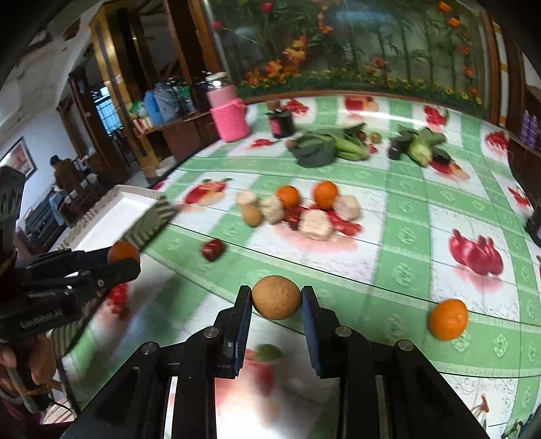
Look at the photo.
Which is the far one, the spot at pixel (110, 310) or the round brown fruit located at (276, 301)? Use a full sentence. Between the round brown fruit located at (276, 301) and the spot at pixel (110, 310), the one that lies farther from the camera is the spot at pixel (110, 310).
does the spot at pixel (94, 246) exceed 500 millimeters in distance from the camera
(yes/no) no
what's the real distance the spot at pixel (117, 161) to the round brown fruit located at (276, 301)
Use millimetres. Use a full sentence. The distance of the spot at pixel (117, 161) from the round brown fruit located at (276, 301) is about 4002 millimeters.
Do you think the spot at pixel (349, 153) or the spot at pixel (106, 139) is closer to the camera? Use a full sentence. Between the spot at pixel (106, 139) and the spot at pixel (349, 153), the nearer to the camera turns out to be the spot at pixel (349, 153).
